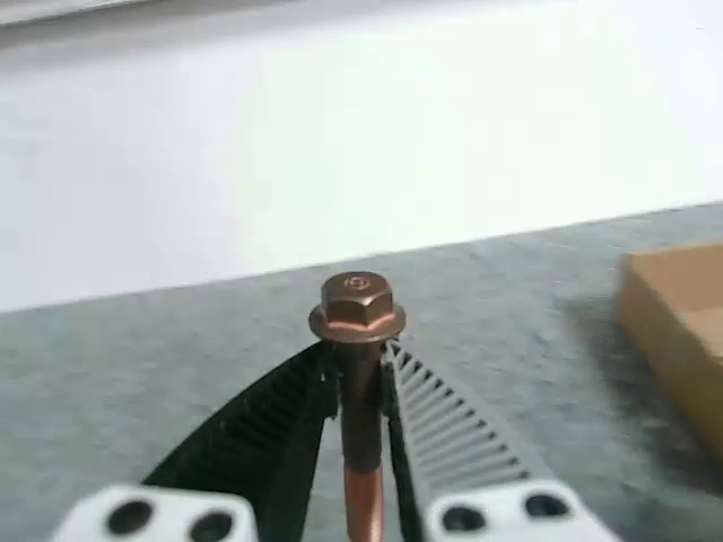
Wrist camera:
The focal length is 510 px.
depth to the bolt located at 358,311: 11.1 cm
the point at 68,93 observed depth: 41.2 cm
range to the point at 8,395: 37.7 cm
